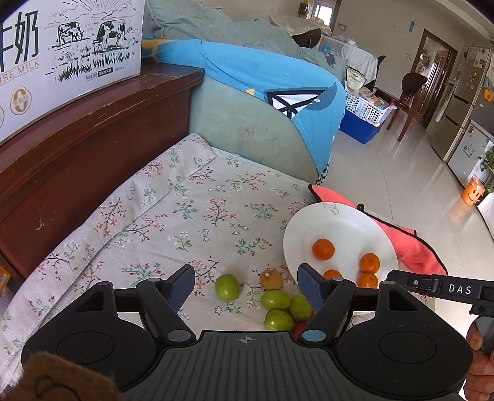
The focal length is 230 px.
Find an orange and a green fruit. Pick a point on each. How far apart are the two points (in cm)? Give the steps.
Orange: pixel (323, 248), depth ≈ 31.9 cm
Green fruit: pixel (227, 286), depth ≈ 25.8 cm
Difference across the image ≈ 13.7 cm
Depth difference = 31.9 - 25.8 = 6.1 cm
Straight-line distance = sqrt(difference across the image^2 + depth difference^2) = sqrt(13.7^2 + 6.1^2) = 15.0 cm
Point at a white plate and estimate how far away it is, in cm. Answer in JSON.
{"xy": [354, 234], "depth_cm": 37.4}
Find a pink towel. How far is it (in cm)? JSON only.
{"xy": [417, 255], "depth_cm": 35.0}
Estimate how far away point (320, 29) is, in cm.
146.7
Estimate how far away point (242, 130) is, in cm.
47.4
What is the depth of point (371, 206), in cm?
105.6
